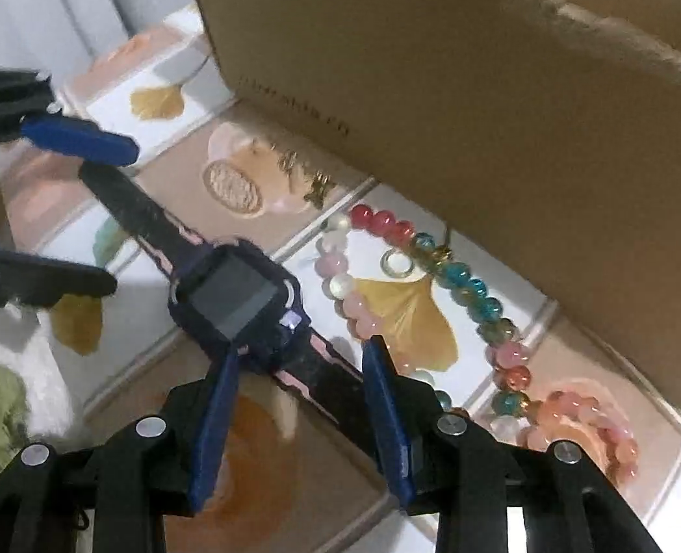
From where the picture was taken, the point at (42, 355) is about 15.4 cm away.
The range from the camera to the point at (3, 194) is 19.9 cm.
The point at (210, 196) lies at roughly 18.3 cm from the camera.
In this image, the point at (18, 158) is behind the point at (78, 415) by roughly 7.2 cm.
